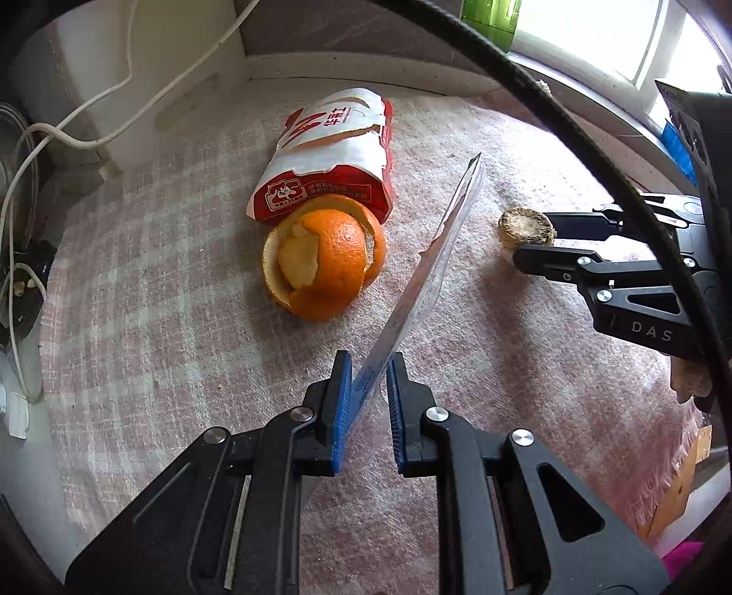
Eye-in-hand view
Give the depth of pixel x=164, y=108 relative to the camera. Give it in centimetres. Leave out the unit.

22.6

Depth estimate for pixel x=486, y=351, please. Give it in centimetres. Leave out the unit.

14.9

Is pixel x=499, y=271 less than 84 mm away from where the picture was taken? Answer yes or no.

No

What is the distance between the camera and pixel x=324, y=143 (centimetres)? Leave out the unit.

15.1

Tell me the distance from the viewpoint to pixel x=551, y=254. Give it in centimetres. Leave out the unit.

13.1

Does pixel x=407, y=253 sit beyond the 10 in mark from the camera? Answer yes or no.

No

